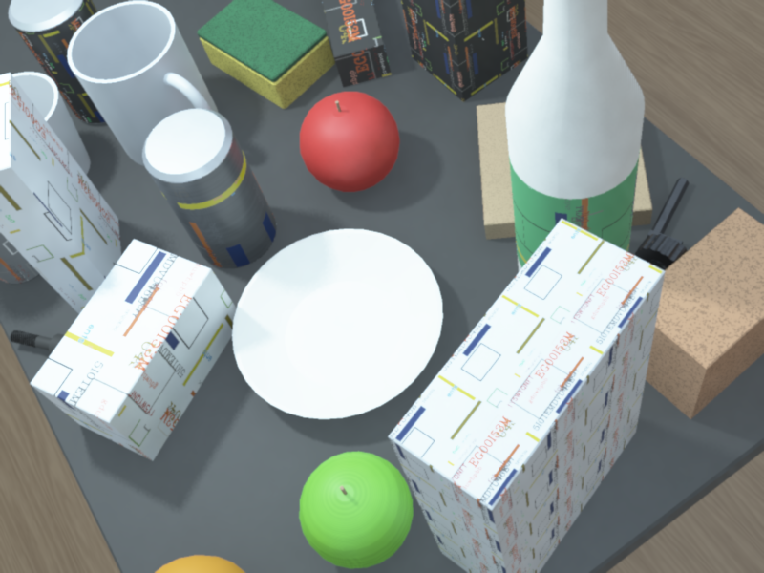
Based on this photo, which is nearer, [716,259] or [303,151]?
[716,259]

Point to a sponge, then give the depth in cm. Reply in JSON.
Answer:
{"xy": [267, 49], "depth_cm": 77.7}

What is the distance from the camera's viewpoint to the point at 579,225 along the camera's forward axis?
534 mm

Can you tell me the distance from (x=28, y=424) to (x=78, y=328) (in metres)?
1.143

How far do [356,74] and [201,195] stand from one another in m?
0.223

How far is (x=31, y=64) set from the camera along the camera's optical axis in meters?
0.882

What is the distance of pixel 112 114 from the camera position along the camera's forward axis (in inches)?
28.67

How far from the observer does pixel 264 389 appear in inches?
24.74

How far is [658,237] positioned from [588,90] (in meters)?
0.195

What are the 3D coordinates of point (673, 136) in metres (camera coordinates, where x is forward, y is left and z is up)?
(1.726, -0.563, 0.290)

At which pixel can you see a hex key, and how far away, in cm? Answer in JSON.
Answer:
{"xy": [669, 208], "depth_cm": 66.3}

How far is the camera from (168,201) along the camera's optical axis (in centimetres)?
64.7

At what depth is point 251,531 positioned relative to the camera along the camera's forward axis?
1.972 ft

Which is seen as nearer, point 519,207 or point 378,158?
point 519,207

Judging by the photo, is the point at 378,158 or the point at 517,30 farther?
the point at 517,30

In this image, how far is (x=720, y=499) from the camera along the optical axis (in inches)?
53.85

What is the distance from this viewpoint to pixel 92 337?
61.3 centimetres

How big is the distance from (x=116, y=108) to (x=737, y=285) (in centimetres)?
48.5

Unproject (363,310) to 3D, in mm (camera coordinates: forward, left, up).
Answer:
(669, 14, -18)
